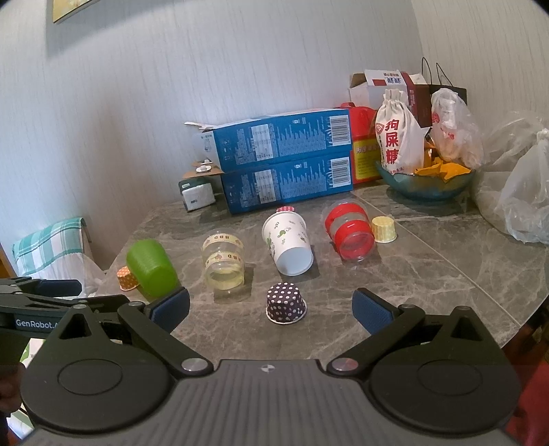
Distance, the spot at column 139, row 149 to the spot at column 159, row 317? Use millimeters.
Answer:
~783 millimeters
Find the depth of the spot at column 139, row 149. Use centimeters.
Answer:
71.6 centimeters, roughly.
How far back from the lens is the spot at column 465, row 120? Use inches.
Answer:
I'd estimate 14.2 inches.
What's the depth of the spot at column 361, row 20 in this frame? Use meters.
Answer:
I'd estimate 0.643 meters.
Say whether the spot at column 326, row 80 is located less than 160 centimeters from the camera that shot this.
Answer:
Yes.
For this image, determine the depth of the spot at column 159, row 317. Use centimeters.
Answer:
Depth: 9.6 centimeters.
